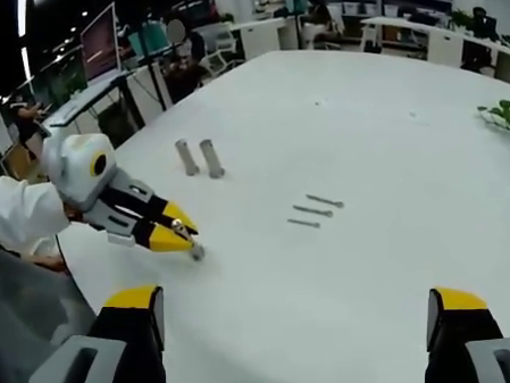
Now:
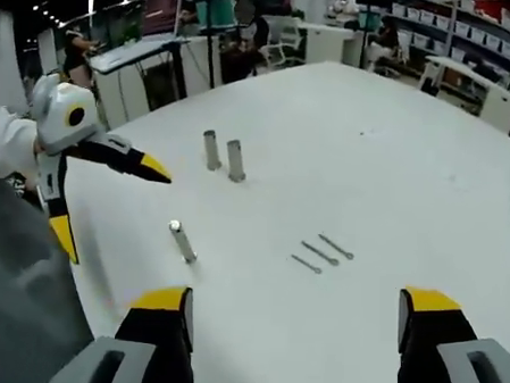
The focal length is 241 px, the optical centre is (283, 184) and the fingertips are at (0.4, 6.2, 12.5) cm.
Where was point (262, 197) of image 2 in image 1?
[245, 182]
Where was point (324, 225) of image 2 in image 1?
[308, 187]
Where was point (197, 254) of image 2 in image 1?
[204, 249]
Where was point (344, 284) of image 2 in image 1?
[344, 229]
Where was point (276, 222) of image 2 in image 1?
[265, 198]
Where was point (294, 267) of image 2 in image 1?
[294, 228]
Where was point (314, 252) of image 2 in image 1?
[307, 212]
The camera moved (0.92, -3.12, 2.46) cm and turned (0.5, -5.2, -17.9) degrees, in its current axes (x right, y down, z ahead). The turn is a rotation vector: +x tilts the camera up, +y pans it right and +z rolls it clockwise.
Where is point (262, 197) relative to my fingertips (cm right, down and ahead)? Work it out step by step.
Same point in image 1: (245, 182)
Lens distortion: small
With the camera's turn undone = (245, 182) rotated by (-0.5, 5.2, 17.9) degrees = (269, 176)
Shift in y = 176 - 197 = -21 px
Pixels from centre = 176 - 184 = -8 px
Depth = (focal length * move down - pixels from centre * move ahead) / shift = (241 * (-3.12) - (-8) * 2.46) / (-21) = (-751.92 - (-19.68)) / (-21) = -732.24 / (-21) = 34.9 cm
Right of the camera = (x - centre x) * depth / focal length = (262 - 283) * 34.9 / 241 = -3.0 cm
Down from the camera = (y - centre y) * depth / focal length = (197 - 184) * 34.9 / 241 = 1.9 cm
Offset = (right, down, depth) - fingertips = (-3.0, 1.9, 34.9) - (0.4, 6.2, 12.5) = (-3.4, -4.3, 22.4) cm
Between the fingers? no
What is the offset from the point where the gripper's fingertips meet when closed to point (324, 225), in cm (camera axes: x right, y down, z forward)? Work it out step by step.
Same point in image 1: (308, 187)
Lens distortion: small
With the camera's turn undone = (308, 187) rotated by (-0.5, 5.2, 17.9) degrees = (328, 200)
Shift in y = 200 - 225 = -25 px
Pixels from centre = 200 - 184 = 16 px
Depth = (focal length * move down - pixels from centre * move ahead) / shift = (241 * (-3.12) - 16 * 2.46) / (-25) = (-751.92 - 39.36) / (-25) = -791.28 / (-25) = 31.7 cm
Right of the camera = (x - centre x) * depth / focal length = (324 - 283) * 31.7 / 241 = 5.4 cm
Down from the camera = (y - centre y) * depth / focal length = (225 - 184) * 31.7 / 241 = 5.4 cm
Offset = (right, down, depth) - fingertips = (5.4, 5.4, 31.7) - (0.4, 6.2, 12.5) = (5.0, -0.8, 19.2) cm
Between the fingers? no
